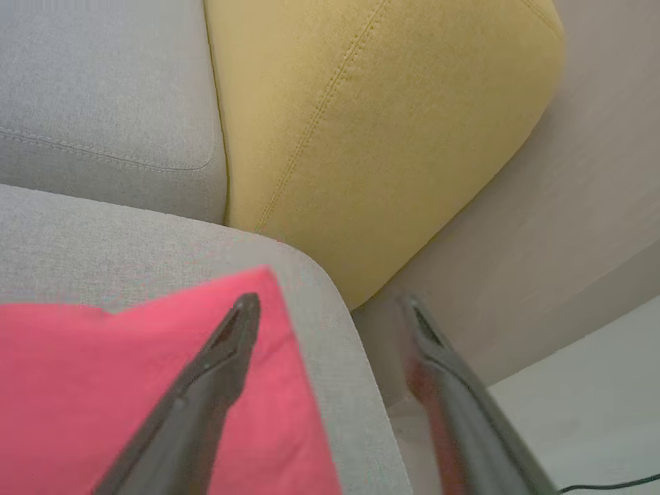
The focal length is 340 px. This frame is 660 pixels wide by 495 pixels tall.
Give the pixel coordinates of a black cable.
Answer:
[658,476]

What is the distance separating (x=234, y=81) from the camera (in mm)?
548

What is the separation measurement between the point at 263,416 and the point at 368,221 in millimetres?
326

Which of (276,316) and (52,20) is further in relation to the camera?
(52,20)

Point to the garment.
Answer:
(53, 399)

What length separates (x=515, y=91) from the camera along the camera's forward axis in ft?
1.250

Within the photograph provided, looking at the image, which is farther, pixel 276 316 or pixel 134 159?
pixel 134 159

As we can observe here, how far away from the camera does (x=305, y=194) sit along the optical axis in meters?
0.416

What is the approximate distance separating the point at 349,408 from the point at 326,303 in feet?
0.357

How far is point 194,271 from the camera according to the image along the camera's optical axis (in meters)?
0.273

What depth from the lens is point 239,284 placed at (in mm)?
279

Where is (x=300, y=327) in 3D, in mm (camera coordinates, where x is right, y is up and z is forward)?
(-26, -70, 291)

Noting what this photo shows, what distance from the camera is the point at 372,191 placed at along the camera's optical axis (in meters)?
0.433

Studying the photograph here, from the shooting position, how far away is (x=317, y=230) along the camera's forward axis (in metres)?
0.459

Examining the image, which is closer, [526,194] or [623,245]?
[623,245]

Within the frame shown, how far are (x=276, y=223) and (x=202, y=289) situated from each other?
200 mm

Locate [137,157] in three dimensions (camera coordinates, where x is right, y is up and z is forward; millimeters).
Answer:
(-219, 102, 386)

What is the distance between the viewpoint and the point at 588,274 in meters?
0.393

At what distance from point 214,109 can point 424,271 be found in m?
0.425
